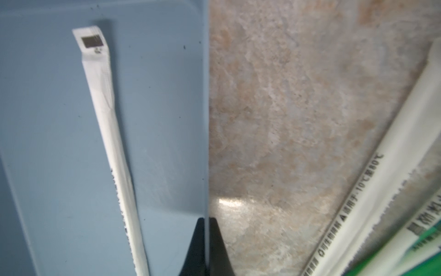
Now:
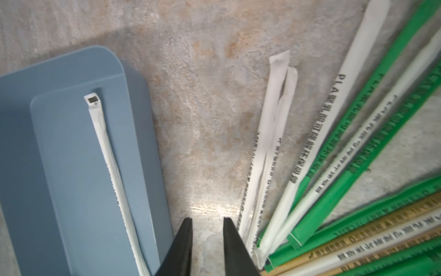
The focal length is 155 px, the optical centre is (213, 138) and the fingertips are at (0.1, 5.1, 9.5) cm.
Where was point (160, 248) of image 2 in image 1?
out of view
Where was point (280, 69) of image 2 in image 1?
out of view
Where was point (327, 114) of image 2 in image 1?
out of view
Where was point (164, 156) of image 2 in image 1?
[213, 164]
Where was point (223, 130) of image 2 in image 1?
[318, 142]
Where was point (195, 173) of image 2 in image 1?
[256, 196]
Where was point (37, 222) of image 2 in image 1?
out of view
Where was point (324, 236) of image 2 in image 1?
out of view
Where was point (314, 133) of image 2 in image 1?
out of view
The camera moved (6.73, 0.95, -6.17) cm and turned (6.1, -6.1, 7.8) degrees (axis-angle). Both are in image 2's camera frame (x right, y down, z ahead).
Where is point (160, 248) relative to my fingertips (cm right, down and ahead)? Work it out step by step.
In image 1: out of view, so can't triangulate
Depth by eye ≈ 13.9 cm
Right of the camera ≈ -4.8 cm
Down from the camera ≈ 9.3 cm
Offset = (right, down, depth) - fingertips = (-4.8, 9.3, 13.9) - (0.1, 5.1, 9.5) = (-4.9, 4.2, 4.4) cm
Between the fingers? no
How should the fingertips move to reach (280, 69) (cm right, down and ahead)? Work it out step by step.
In image 1: out of view, so can't triangulate
Depth by eye ≈ 12.9 cm
Right of the camera ≈ 5.6 cm
Down from the camera ≈ -5.3 cm
Offset = (right, down, depth) - fingertips = (5.6, -5.3, 12.9) - (0.1, 5.1, 9.5) = (5.5, -10.4, 3.4) cm
Between the fingers? no
